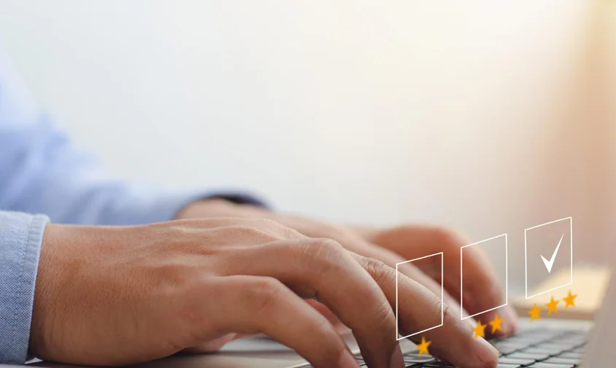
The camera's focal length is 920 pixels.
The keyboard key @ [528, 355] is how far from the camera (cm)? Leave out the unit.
32.1

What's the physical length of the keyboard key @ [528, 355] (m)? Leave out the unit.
0.015

